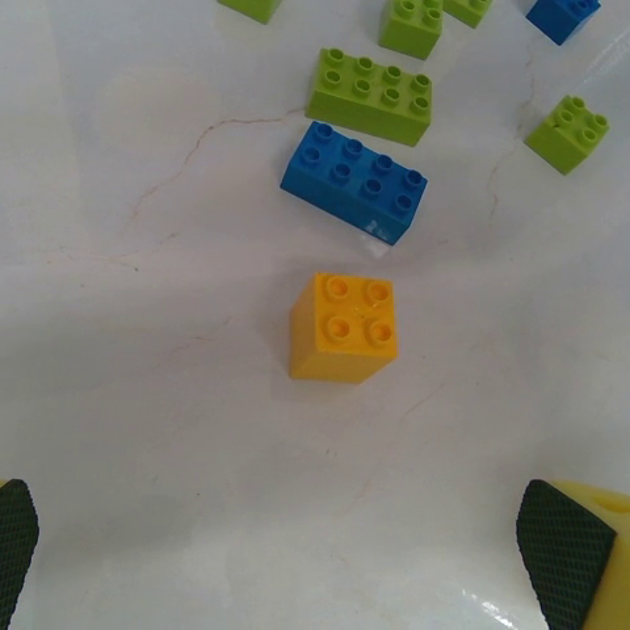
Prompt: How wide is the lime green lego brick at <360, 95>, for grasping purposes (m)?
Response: 0.035 m

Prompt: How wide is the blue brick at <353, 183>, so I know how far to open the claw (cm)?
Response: 3.6 cm

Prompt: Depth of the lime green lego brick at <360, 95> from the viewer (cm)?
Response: 26.1 cm

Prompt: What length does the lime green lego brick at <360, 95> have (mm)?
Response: 63 mm

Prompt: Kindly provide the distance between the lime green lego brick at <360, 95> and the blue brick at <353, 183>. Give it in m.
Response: 0.055 m

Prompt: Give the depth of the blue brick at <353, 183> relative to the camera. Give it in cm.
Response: 24.0 cm

